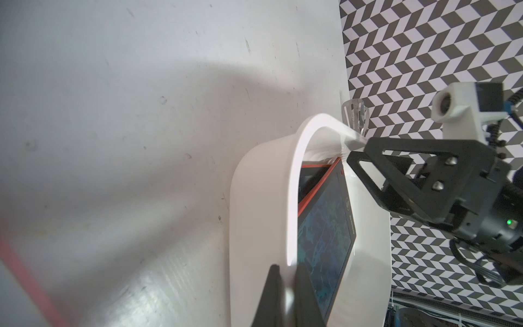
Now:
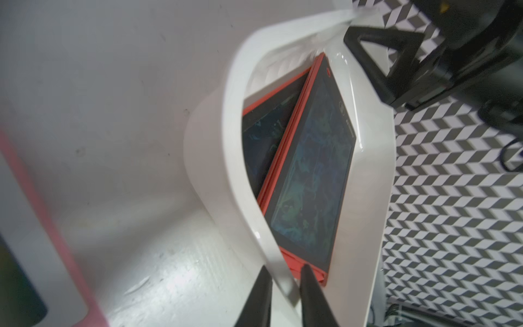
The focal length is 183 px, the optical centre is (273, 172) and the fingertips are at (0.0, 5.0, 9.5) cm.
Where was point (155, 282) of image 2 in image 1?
[136, 291]
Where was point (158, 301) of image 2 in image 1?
[141, 311]
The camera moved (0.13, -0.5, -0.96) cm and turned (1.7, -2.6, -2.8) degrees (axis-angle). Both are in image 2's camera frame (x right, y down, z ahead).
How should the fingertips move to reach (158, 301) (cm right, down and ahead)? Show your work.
Match in image 1: (141, 311)
Lens distortion: small, but non-square pixels can throw off triangulation
Depth by eye ≈ 10.7 cm
Right of the camera ≈ -6.8 cm
Down from the camera ≈ 7.0 cm
Offset = (right, down, depth) − fingertips = (-6.8, 7.0, 10.7) − (0.0, 5.0, 9.5) = (-6.8, 2.0, 1.2) cm
Between the fingers? no
